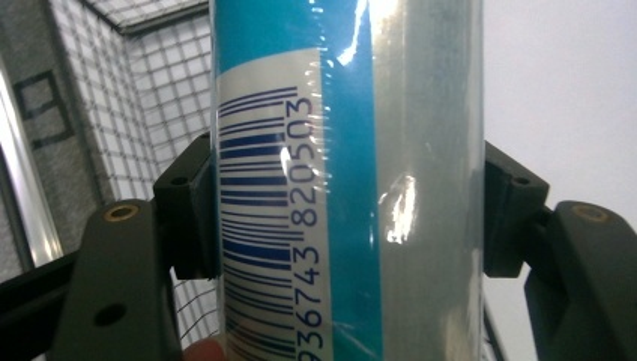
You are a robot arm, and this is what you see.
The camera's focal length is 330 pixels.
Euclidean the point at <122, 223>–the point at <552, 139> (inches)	10.0
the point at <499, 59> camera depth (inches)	8.8
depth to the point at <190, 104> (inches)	8.5
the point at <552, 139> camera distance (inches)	8.6
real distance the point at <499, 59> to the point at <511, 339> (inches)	7.4
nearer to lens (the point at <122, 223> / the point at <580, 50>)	point at <122, 223>
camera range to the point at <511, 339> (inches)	8.4
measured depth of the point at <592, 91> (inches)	8.8
